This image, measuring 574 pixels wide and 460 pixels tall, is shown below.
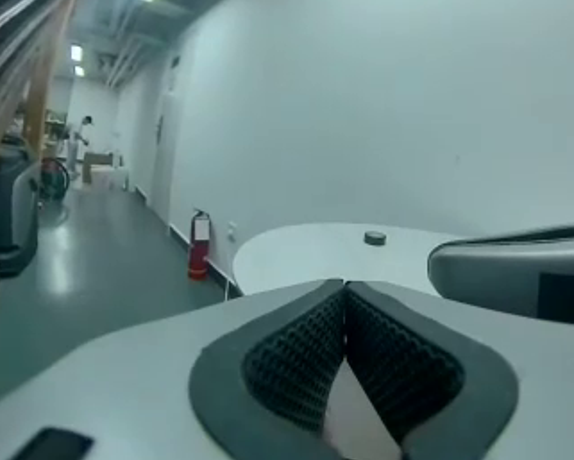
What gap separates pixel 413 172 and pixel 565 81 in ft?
1.741

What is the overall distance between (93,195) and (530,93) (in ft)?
14.813

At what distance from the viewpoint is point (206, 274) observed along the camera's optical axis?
1971 millimetres

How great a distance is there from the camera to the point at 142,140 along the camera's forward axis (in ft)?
12.425

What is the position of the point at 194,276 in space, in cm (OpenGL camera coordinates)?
(-62.8, -32.7, -190.1)

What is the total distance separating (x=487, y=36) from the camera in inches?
20.19

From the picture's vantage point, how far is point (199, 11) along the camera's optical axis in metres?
2.215

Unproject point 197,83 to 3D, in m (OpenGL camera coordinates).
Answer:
(-0.837, 1.229, -2.127)

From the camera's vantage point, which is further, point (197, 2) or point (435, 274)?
point (197, 2)

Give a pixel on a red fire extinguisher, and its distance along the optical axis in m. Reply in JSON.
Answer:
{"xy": [195, 244], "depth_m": 1.827}

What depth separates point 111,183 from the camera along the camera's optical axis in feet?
14.580

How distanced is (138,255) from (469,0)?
255.2 cm

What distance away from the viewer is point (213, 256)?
194.4cm

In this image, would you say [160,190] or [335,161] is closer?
[335,161]

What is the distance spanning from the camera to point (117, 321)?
54.07 inches

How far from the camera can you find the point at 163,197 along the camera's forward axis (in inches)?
112.05

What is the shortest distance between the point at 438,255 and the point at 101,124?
625.6cm

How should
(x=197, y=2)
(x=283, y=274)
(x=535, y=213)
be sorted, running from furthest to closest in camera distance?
(x=197, y=2)
(x=535, y=213)
(x=283, y=274)
